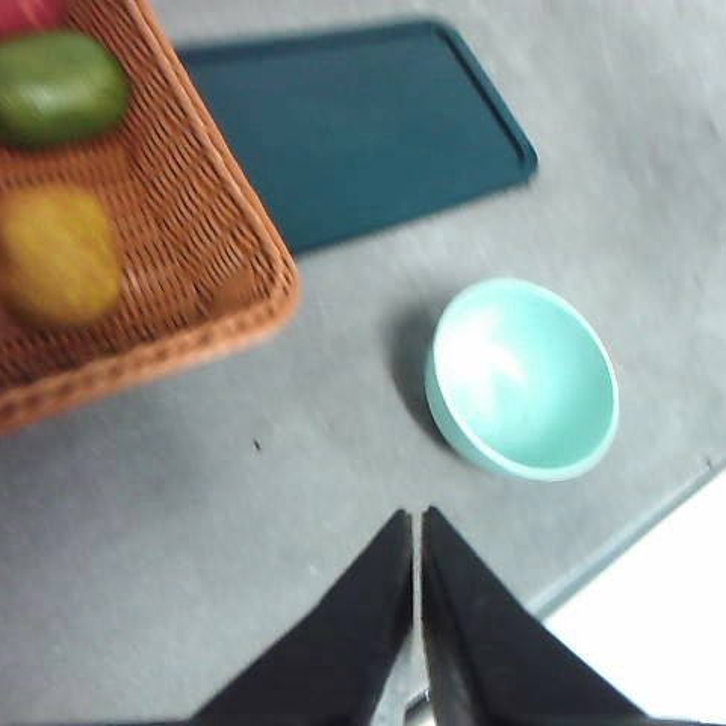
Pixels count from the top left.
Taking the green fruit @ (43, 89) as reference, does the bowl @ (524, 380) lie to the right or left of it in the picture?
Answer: right
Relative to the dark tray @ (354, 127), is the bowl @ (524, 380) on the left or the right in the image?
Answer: right
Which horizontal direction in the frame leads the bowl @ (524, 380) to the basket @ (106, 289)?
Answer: left
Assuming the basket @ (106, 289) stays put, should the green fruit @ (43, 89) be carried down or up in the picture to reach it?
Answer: down
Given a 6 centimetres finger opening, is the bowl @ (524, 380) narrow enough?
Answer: no
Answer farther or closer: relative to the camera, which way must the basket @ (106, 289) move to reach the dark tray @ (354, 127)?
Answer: farther
